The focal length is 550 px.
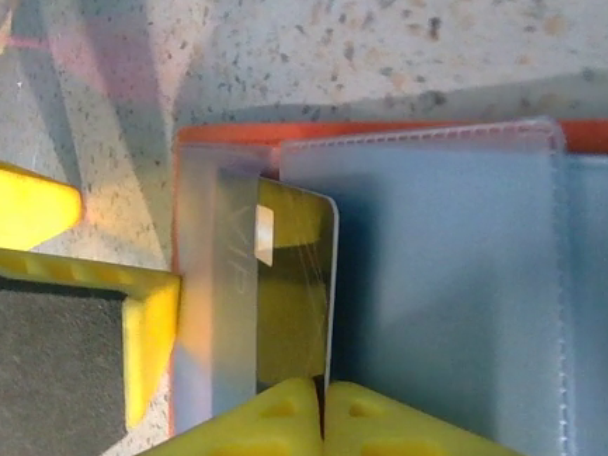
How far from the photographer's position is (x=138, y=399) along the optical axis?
0.131m

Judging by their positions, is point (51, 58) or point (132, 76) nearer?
point (132, 76)

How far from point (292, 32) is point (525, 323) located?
0.254ft

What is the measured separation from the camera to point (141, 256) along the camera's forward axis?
0.185 m

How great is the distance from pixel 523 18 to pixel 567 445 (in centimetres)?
6.0

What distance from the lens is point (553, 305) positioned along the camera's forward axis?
0.072 metres

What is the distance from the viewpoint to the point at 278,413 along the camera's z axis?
3.18 inches

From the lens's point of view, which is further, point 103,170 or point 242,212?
point 103,170

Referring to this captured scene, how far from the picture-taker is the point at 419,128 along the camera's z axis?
0.296 feet

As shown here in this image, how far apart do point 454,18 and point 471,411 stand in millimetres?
61

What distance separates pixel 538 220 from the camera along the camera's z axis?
73 mm

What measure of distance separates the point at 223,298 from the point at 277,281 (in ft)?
0.088

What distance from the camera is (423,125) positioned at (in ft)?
0.301

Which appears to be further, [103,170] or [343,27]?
[103,170]

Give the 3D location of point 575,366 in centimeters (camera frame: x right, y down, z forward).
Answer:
(3.6, 1.8, 7.1)

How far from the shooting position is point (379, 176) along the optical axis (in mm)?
94

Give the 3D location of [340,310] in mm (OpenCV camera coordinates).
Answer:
(7, 15, 103)
